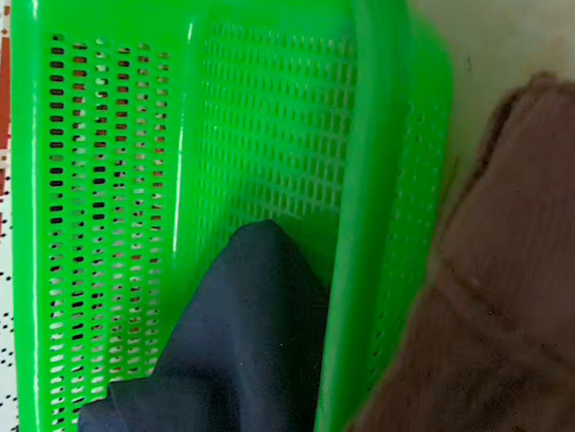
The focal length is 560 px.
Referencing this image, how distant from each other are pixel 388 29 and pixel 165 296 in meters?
0.296

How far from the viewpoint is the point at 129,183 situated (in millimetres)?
371

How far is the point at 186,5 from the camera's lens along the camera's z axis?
344mm

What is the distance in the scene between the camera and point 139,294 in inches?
15.52

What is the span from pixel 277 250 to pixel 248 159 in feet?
0.243

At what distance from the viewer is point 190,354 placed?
301 mm

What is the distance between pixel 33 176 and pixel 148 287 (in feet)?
0.333

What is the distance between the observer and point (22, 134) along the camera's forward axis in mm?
336

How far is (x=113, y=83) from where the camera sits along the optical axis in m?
0.346

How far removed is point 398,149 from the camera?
0.155 meters

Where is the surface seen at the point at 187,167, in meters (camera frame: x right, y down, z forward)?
(-0.064, -0.031, 0.378)

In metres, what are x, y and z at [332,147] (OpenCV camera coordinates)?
(0.024, -0.032, 0.272)

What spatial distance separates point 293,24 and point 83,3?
125mm

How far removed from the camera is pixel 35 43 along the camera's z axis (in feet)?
1.049

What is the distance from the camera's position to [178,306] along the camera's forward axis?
0.408 m

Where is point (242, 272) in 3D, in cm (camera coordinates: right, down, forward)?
(-1.9, 2.4, 26.5)

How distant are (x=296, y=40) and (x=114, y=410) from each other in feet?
0.683
